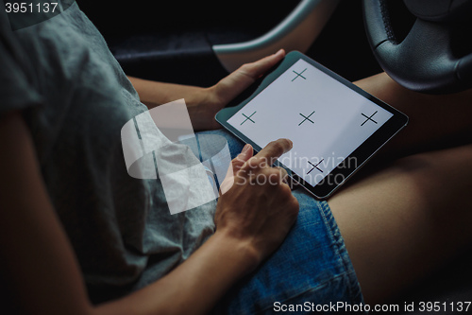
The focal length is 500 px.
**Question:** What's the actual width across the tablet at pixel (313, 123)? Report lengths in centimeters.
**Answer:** 16.2 cm

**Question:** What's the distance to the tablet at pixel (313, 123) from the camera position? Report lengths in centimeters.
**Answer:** 69.9 cm

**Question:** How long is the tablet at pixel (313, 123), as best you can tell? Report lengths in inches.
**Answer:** 9.3 in

